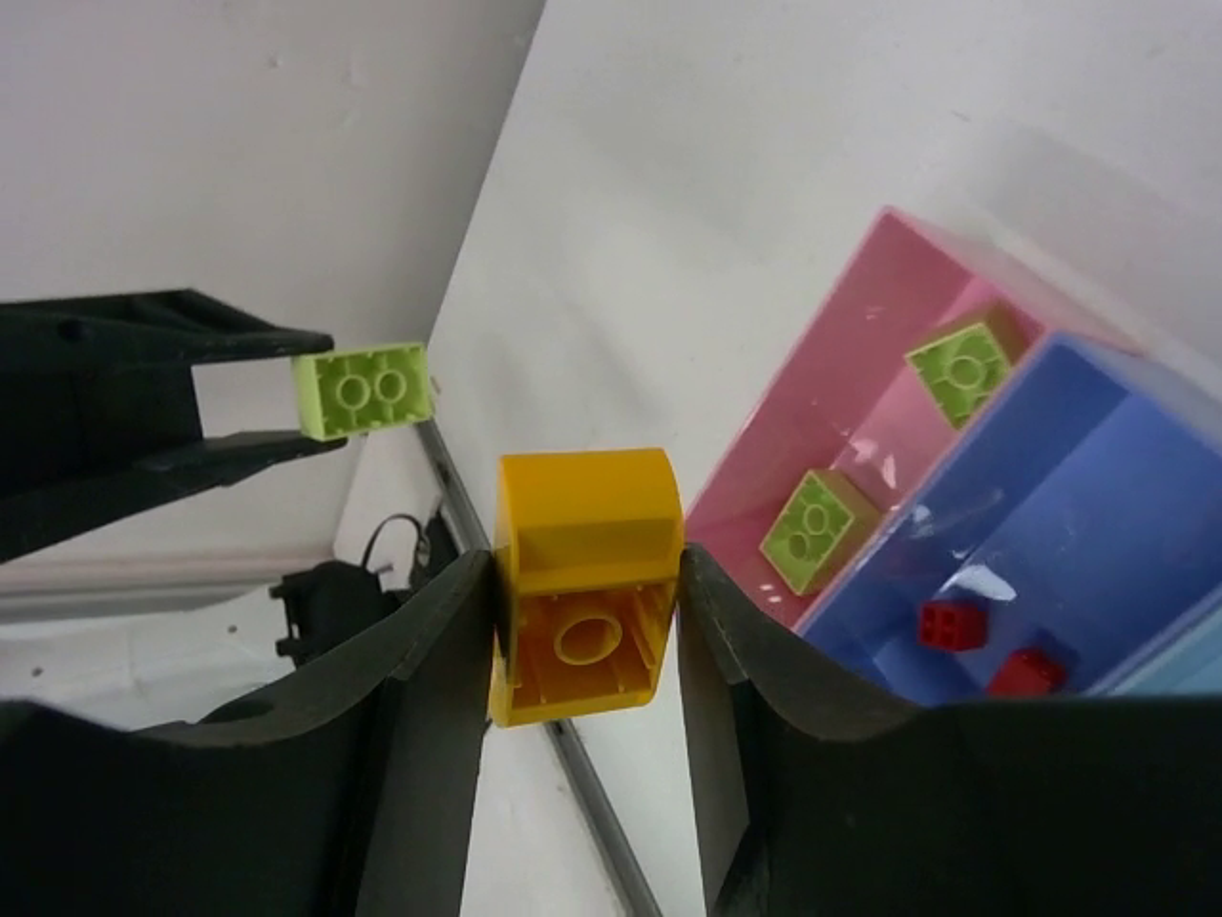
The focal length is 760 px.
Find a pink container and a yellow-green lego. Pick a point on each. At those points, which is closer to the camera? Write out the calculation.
Pink container: at (846, 409), depth ≈ 32.2 cm
Yellow-green lego: at (354, 392), depth ≈ 28.6 cm
Compare the depths: 28.6 < 32.2
Closer: yellow-green lego
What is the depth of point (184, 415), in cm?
31.3
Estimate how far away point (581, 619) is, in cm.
14.6
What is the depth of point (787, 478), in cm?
34.0
